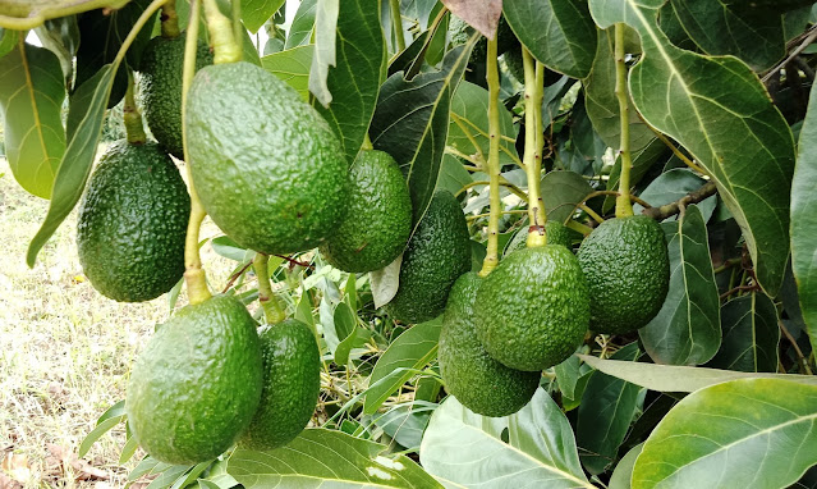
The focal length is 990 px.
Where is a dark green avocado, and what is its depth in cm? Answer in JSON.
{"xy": [133, 223], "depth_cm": 56.6}
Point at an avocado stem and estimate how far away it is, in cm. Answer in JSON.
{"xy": [492, 161], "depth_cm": 67.1}
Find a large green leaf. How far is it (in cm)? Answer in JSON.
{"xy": [418, 123], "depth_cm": 67.1}
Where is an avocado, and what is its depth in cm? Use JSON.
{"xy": [262, 159], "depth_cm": 49.4}
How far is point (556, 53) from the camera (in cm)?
59.6
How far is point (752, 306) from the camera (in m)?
0.787
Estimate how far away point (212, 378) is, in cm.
51.9
